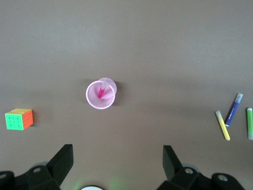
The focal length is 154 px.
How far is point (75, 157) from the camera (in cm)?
63.5
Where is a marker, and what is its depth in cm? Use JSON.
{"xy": [101, 92], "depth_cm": 50.9}
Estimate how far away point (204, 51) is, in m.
0.526
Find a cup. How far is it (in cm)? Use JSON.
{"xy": [91, 101], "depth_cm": 49.2}
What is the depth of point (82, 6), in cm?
49.7
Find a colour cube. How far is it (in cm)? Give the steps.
Position in the image: (19, 119)
Edge pixels: (19, 108), (19, 130)
Size in pixels = 130 − 108 = 22 px
Physical size ≈ 8.3 cm
Depth = focal length × physical size ÷ size in pixels = 154 × 8.3 ÷ 22 = 58.1 cm
